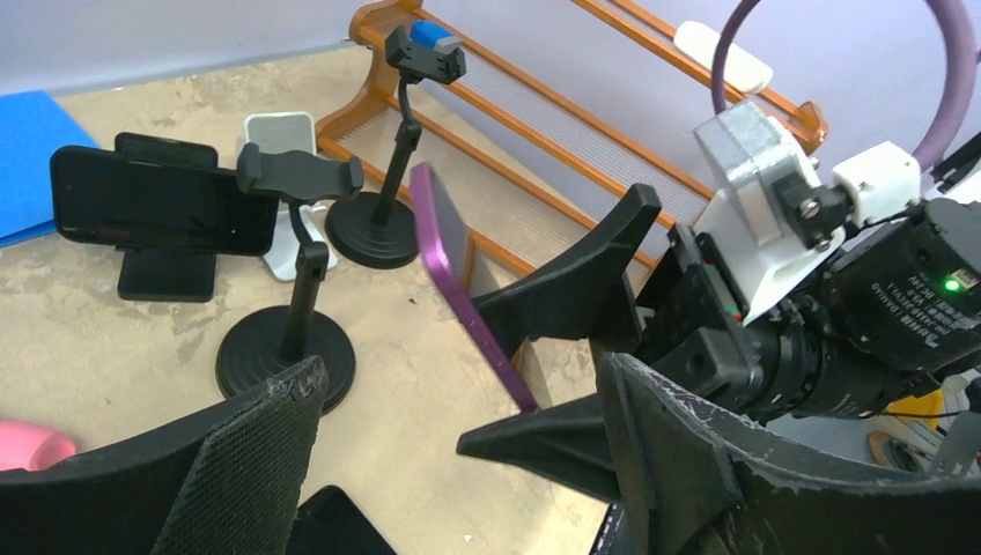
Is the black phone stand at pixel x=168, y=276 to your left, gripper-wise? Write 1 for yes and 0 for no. 1
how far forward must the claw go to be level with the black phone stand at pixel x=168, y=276 21.1 centimetres
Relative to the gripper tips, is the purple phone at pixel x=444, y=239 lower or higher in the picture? higher
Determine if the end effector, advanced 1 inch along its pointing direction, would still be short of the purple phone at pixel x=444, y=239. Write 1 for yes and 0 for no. 1
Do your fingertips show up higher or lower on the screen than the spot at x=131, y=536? higher
